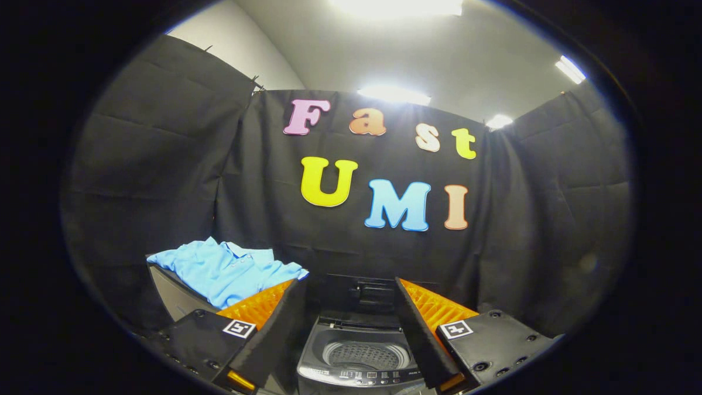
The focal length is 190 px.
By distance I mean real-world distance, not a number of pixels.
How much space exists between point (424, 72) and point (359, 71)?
886mm

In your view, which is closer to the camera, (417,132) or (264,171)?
(264,171)

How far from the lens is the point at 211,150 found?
830 millimetres

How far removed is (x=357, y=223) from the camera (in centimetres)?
105.3

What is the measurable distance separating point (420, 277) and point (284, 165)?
1.096 meters

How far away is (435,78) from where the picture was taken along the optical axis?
1.990 meters

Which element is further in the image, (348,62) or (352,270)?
(348,62)

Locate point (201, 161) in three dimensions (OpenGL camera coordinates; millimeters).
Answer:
(-796, 234, -773)

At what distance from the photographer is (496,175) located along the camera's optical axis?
1.046 meters

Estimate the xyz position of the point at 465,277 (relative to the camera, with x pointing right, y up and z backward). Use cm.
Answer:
(74.5, -58.0, -97.6)

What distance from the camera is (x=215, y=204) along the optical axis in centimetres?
88.2

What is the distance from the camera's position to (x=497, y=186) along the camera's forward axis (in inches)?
39.78

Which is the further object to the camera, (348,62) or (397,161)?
(348,62)

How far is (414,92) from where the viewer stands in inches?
95.58

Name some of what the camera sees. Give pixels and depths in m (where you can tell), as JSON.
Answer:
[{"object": "small washing machine", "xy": [356, 361]}, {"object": "light blue shirt", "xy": [226, 270], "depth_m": 0.346}]

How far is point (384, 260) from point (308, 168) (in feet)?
2.442

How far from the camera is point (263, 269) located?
41.1 centimetres

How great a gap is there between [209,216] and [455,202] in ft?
4.719
